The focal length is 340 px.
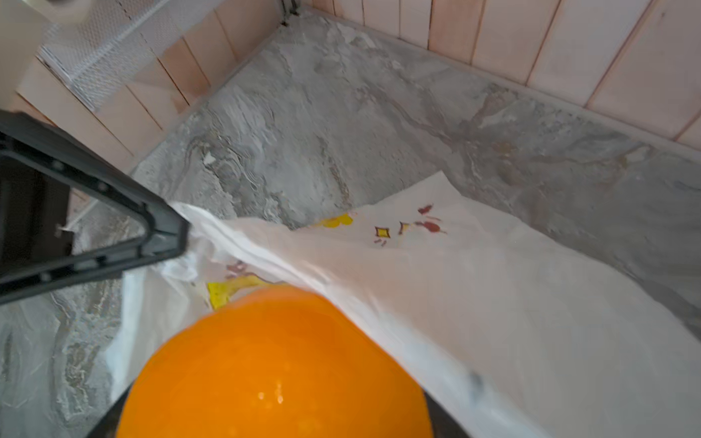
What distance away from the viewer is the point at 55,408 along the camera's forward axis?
340 mm

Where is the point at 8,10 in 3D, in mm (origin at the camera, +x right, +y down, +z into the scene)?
(-121, -69, 92)

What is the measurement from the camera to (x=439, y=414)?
0.277ft

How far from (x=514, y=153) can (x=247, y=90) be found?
1.262 ft

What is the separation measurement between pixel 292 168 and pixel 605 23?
345 mm

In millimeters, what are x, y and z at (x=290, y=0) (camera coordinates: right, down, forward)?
(-110, -373, 578)

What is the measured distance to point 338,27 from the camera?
21.57 inches

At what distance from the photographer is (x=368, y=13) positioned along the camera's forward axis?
0.515 metres

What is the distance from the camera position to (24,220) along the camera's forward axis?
0.099 meters

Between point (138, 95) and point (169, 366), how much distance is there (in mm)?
545

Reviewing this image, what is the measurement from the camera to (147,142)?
51.2 cm

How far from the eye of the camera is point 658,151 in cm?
38.8

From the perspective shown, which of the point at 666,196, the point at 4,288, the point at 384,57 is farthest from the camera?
the point at 384,57

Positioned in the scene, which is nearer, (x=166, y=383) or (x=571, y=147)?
(x=166, y=383)

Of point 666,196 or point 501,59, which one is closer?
point 666,196

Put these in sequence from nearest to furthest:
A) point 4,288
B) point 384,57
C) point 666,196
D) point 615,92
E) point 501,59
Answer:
1. point 4,288
2. point 666,196
3. point 615,92
4. point 501,59
5. point 384,57

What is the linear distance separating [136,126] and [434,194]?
467 mm

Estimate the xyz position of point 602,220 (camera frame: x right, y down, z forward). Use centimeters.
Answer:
(22.4, -0.2, 36.6)

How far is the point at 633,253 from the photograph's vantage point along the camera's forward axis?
350mm

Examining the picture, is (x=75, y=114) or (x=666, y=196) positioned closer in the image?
(x=666, y=196)

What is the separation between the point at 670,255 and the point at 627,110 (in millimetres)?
146

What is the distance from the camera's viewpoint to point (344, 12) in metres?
0.543

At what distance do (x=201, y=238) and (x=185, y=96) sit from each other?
0.516 meters
